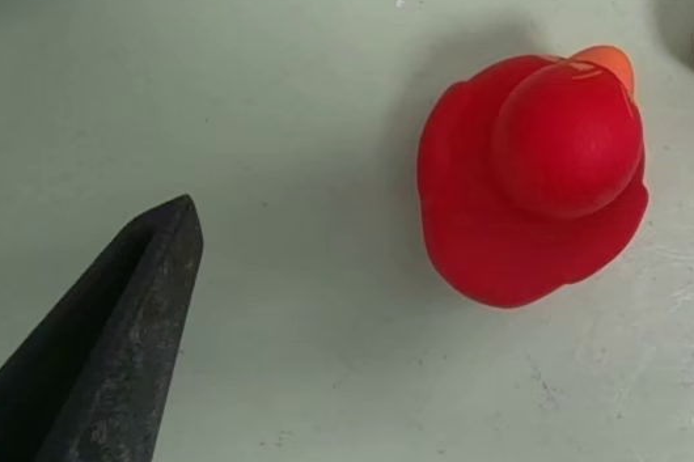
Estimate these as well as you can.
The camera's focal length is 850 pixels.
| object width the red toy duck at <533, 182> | 4.3 cm |
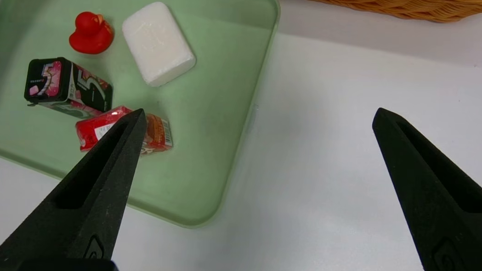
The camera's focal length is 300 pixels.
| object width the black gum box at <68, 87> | 5.2 cm |
